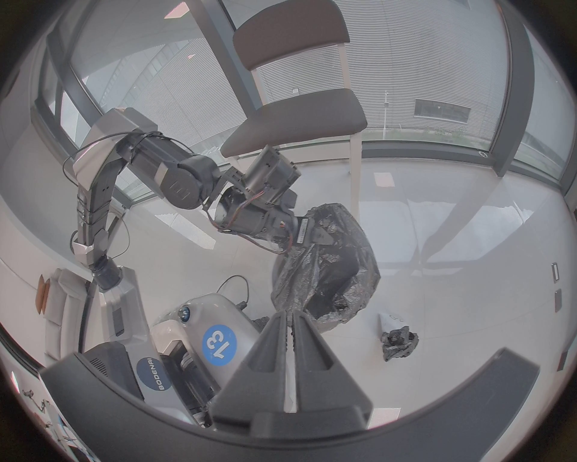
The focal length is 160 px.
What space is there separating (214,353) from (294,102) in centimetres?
74.7

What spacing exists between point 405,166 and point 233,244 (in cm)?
101.8

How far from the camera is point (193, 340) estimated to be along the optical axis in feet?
1.009

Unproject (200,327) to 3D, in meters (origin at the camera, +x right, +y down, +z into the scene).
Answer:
(-0.223, 0.245, 0.325)

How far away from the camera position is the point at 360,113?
0.889 ft

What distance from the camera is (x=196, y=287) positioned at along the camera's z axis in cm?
71.7

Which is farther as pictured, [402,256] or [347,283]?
[402,256]

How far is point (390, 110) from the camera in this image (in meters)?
0.584

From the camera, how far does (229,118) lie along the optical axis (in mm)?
806

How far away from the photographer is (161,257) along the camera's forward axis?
952 mm

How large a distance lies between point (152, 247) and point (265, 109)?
135.4 centimetres

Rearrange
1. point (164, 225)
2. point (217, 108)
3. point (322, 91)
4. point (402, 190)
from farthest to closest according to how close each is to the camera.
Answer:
point (164, 225), point (217, 108), point (402, 190), point (322, 91)

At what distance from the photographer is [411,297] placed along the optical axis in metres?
0.417

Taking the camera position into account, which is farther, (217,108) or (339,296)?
(217,108)

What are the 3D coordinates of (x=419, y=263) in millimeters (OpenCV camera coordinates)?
(484, 116, 456)

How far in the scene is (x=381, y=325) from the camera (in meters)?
0.402

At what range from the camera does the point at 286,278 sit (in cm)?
33.7

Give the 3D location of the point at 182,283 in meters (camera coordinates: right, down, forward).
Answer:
(-0.607, 0.296, 0.765)

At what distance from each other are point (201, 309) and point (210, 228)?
0.650 metres

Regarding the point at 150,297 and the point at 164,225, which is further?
the point at 164,225

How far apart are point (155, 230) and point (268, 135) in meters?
1.474

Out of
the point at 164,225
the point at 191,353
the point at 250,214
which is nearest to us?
the point at 250,214

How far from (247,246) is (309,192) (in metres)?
0.420
